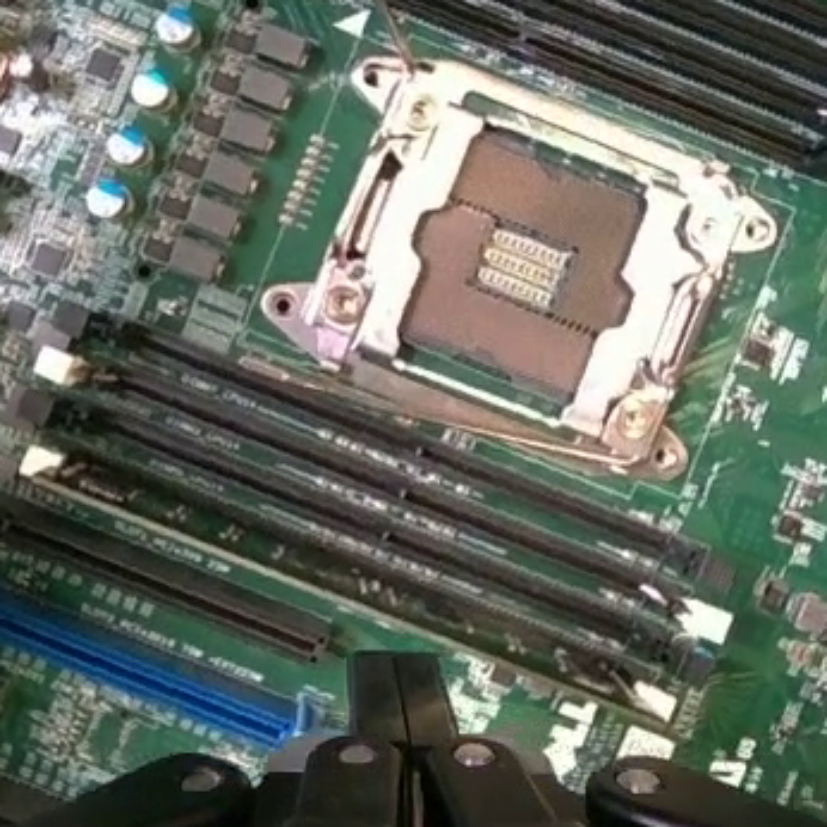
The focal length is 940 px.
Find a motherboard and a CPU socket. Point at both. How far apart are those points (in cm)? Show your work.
Motherboard: pixel (615, 350), depth ≈ 21.0 cm
CPU socket: pixel (519, 278), depth ≈ 21.5 cm
Gap in the image plane ≈ 2.6 cm
Depth gap = 21.5 - 21.0 = 0.5 cm
Distance = √(gap in the image plane² + depth gap²) = √(2.6² + 0.5²) = 2.6 cm
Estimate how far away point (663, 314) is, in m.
0.211
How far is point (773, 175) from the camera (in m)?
0.214
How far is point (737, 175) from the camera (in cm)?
21.4
